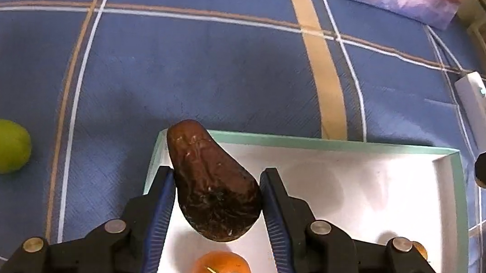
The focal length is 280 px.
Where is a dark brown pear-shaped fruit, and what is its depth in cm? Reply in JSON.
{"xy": [218, 196], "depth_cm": 10.1}
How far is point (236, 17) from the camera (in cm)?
25.4
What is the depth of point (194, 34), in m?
0.237
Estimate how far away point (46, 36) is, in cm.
21.3
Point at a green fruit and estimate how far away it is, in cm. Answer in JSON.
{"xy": [1, 144], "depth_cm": 14.3}
